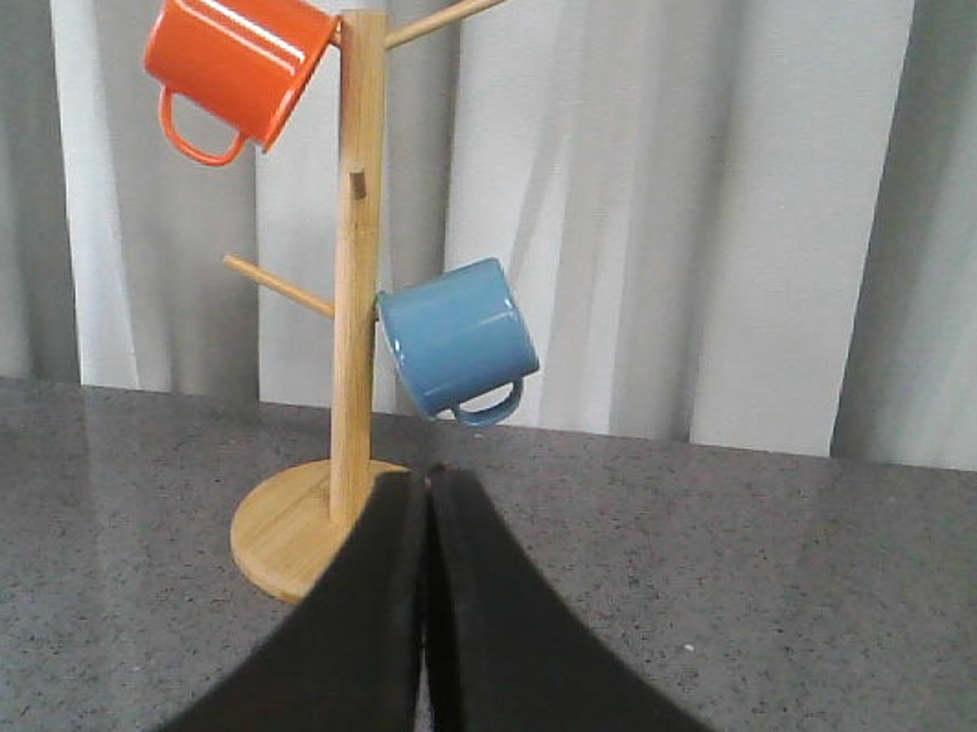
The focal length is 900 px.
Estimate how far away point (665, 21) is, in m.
0.556
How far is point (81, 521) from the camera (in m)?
0.531
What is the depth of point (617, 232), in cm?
60.3
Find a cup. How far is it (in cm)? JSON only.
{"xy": [236, 45], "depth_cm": 41.2}
